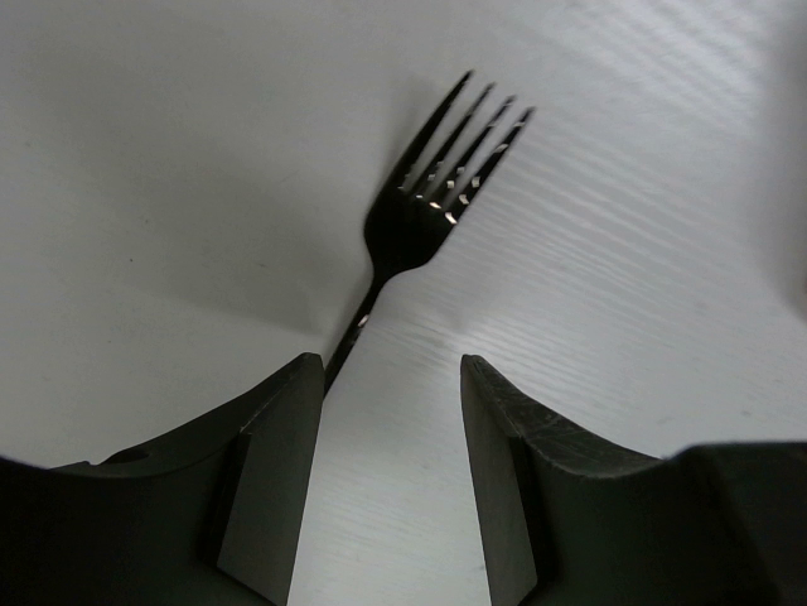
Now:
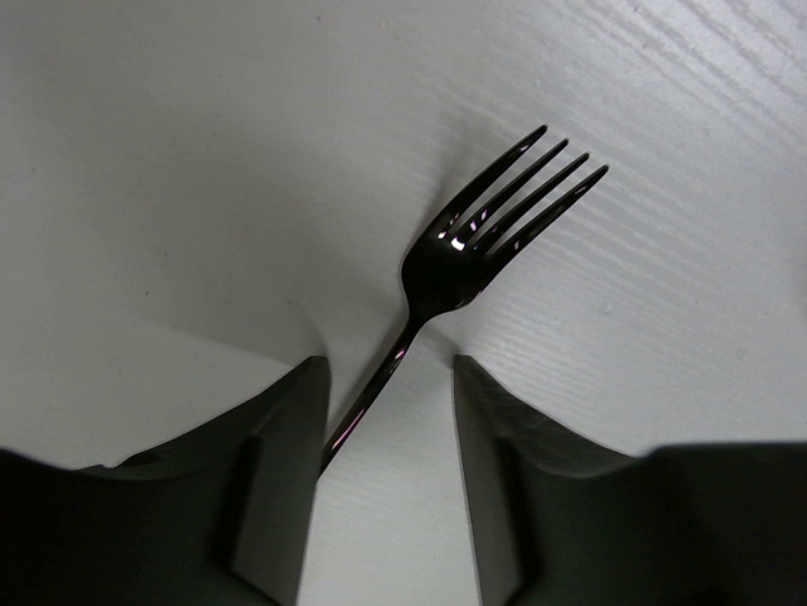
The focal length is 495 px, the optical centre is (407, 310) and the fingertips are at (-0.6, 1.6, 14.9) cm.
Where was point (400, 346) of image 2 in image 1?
[365, 309]
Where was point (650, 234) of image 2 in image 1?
[595, 187]
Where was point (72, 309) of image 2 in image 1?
[64, 277]
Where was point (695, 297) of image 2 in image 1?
[650, 251]
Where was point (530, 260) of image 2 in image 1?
[483, 217]
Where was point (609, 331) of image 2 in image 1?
[569, 288]
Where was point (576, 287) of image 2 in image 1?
[528, 240]
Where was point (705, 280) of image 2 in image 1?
[654, 231]
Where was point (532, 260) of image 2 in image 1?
[486, 217]
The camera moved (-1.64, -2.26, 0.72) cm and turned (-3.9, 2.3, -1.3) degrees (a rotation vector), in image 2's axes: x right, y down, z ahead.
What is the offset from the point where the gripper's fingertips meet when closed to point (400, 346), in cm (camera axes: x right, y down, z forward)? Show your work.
Same point in image 1: (365, 309)
Lens distortion: small
Without the rotation = (365, 309) rotated by (3.9, -2.3, 1.3) degrees = (345, 274)
Disparity in y = 274 − 346 = -72 px
Pixels from centre = 274 − 310 = -36 px
Depth = (focal length × move down − pixels from centre × move ahead) / disparity = (495 × (-2.26) − (-36) × 0.72) / (-72) = (-1118.7 − (-25.92)) / (-72) = -1092.78 / (-72) = 15.2 cm
Right of the camera = (x − centre x) × depth / focal length = (400 − 407) × 15.2 / 495 = -0.2 cm
Down from the camera = (y − centre y) × depth / focal length = (346 − 310) × 15.2 / 495 = 1.1 cm
From the fingertips = (right, down, depth) − fingertips = (-0.2, 1.1, 15.2) − (-0.6, 1.6, 14.9) = (0.4, -0.5, 0.3) cm
If I closed now, would that point be between the fingertips? yes
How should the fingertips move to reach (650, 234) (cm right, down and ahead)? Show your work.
Same point in image 1: (595, 187)
Lens distortion: small
Without the rotation = (595, 187) rotated by (3.9, -2.3, 1.3) degrees = (579, 157)
Disparity in y = 157 − 234 = -77 px
Pixels from centre = 157 − 310 = -153 px
Depth = (focal length × move down − pixels from centre × move ahead) / disparity = (495 × (-2.26) − (-153) × 0.72) / (-77) = (-1118.7 − (-110.16)) / (-77) = -1008.54 / (-77) = 13.1 cm
Right of the camera = (x − centre x) × depth / focal length = (650 − 407) × 13.1 / 495 = 6.4 cm
Down from the camera = (y − centre y) × depth / focal length = (234 − 310) × 13.1 / 495 = -2.0 cm
From the fingertips = (right, down, depth) − fingertips = (6.4, -2.0, 13.1) − (-0.6, 1.6, 14.9) = (7.0, -3.6, -1.8) cm
If I closed now, would that point be between the fingertips? no
